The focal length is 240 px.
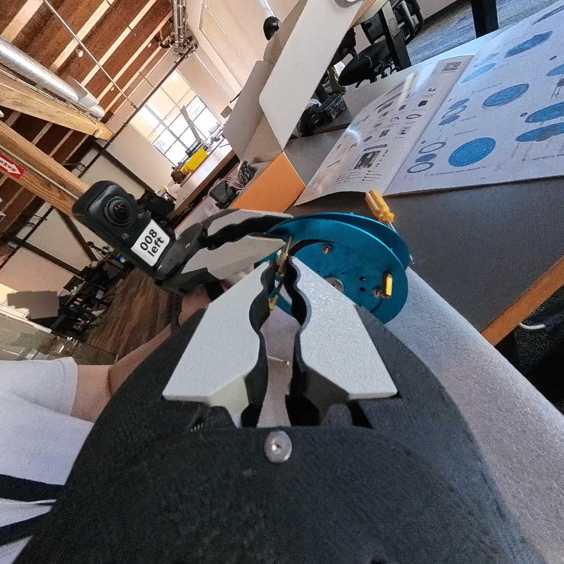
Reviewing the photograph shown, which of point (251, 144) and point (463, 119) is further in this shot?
point (251, 144)

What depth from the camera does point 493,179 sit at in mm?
218

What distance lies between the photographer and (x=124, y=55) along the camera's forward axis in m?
4.953

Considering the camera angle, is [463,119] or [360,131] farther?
[360,131]

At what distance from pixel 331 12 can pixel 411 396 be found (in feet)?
1.938

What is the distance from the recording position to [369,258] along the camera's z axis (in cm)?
15.7

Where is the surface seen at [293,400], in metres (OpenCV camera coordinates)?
(0.010, 0.105, 0.211)

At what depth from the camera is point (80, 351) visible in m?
2.774

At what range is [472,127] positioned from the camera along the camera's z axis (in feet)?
0.884

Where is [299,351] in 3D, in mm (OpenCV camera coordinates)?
(6, 22, 77)

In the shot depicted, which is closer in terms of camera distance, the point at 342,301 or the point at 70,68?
the point at 342,301

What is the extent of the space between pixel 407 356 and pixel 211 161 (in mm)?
2100

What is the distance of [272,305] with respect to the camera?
20.4cm

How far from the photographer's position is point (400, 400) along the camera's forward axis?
0.063 m

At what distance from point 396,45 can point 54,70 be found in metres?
5.357

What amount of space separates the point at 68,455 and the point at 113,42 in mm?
6884

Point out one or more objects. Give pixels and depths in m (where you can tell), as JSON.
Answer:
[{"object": "blue disc", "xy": [351, 253], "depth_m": 0.161}, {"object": "white foam sheet", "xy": [457, 351], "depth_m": 0.155}, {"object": "yellow-handled screwdriver", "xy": [378, 207], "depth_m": 0.280}, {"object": "small brass standoff", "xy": [283, 256]}]

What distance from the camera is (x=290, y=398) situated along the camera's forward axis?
21.4cm
